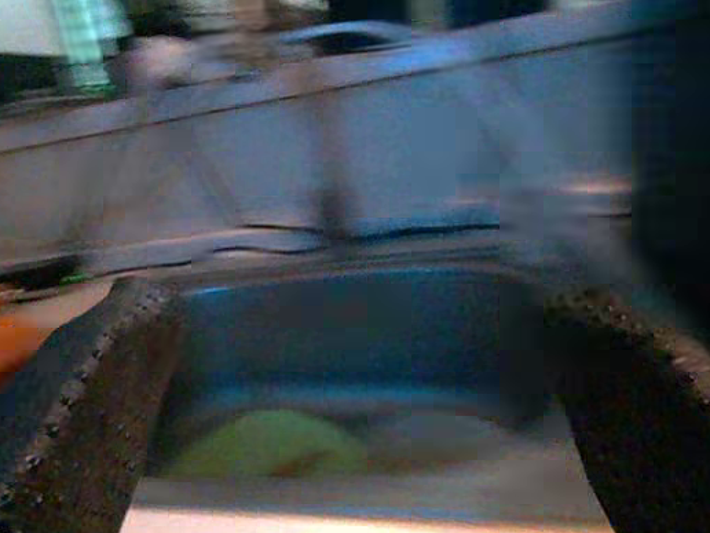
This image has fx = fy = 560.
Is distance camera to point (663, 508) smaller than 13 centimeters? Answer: Yes.
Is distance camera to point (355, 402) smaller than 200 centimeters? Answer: Yes.
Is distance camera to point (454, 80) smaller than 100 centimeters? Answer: Yes.
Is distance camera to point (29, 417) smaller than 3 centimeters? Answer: No.
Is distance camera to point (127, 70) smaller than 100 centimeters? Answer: Yes.
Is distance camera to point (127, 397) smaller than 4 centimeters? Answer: No.
